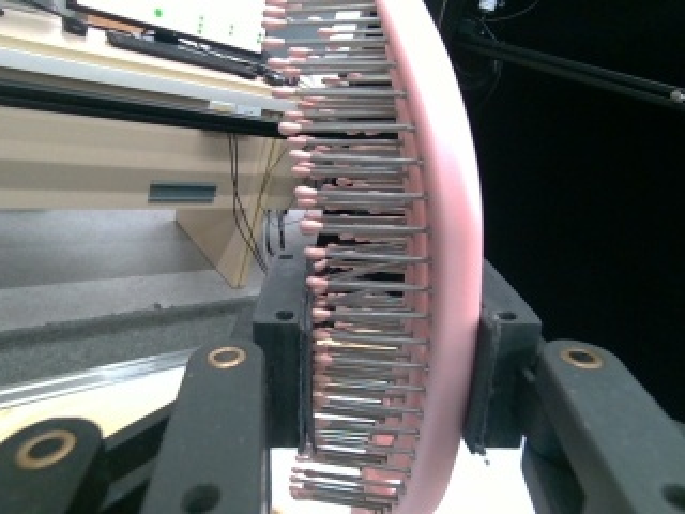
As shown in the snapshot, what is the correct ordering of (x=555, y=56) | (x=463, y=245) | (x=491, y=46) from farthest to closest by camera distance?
(x=491, y=46) → (x=555, y=56) → (x=463, y=245)

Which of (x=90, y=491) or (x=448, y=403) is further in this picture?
(x=448, y=403)

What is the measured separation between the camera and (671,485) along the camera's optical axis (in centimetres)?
5.1

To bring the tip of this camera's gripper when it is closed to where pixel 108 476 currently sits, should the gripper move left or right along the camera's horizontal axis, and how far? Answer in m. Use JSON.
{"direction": "left", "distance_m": 0.037}

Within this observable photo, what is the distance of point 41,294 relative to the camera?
1383 mm

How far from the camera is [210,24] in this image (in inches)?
59.28

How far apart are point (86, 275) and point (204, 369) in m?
1.692

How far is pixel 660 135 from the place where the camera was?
0.957 m

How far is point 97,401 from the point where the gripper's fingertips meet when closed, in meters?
0.370

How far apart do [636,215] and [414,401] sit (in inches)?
44.30

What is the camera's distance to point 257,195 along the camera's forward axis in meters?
1.608

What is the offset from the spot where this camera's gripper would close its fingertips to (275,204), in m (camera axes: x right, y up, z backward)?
(-0.251, 0.197, -1.559)

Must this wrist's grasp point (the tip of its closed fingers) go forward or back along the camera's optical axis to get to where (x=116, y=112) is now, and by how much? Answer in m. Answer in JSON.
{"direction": "forward", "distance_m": 0.759}

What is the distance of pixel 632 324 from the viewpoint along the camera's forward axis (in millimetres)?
1044

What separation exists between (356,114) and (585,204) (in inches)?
46.70

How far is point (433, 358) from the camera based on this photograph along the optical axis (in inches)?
3.29

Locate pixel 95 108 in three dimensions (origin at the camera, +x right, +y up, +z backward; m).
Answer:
(-0.463, 0.278, -0.848)

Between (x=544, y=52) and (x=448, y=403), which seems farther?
(x=544, y=52)

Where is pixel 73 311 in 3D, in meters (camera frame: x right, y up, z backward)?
(-0.809, -0.164, -1.361)

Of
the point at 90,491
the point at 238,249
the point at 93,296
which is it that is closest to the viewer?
the point at 90,491

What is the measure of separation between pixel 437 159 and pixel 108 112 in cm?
94.7

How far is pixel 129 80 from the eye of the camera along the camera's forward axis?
111.2 centimetres

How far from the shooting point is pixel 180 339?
1412mm

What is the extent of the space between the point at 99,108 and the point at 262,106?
0.594 m

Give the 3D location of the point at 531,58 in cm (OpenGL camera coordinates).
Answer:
(45.7, 47.9, -113.5)

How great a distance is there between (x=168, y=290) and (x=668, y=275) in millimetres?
1426

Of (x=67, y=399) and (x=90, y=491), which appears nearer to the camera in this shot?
(x=90, y=491)
